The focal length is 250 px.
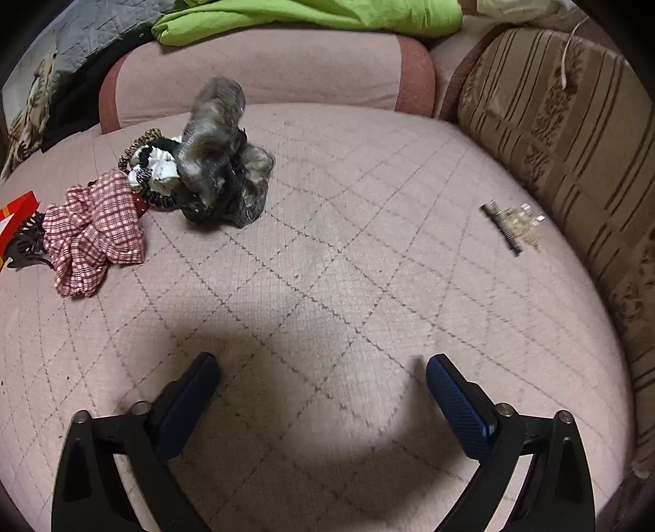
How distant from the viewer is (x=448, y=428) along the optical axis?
95mm

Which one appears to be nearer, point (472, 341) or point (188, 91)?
point (472, 341)

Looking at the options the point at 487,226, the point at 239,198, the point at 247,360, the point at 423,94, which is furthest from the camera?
the point at 423,94

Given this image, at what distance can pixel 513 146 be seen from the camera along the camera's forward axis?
0.291m

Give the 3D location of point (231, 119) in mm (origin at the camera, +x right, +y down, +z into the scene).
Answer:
(-55, -99, 121)

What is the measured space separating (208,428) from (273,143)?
0.266 metres

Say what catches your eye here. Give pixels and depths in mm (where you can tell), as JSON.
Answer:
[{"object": "pink bolster", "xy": [266, 77], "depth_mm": 356}, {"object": "striped brown cushion", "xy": [573, 135]}, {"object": "green cloth", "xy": [310, 16]}, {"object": "grey-brown scrunchie", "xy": [221, 163], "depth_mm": 128}, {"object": "red checked scrunchie", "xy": [92, 233]}]

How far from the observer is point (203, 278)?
13.7 centimetres

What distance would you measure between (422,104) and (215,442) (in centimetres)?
62.3

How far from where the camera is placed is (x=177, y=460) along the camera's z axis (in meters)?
0.077

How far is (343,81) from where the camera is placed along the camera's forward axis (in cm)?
37.6

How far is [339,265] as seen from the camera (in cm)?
15.0

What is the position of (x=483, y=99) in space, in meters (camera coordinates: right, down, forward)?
(0.319, -0.365, 0.320)

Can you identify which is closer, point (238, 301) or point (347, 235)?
point (238, 301)

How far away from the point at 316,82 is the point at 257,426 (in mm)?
532

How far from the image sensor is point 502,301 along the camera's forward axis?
144 millimetres

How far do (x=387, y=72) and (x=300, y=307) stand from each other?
51.5 centimetres

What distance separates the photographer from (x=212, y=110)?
11.1 cm
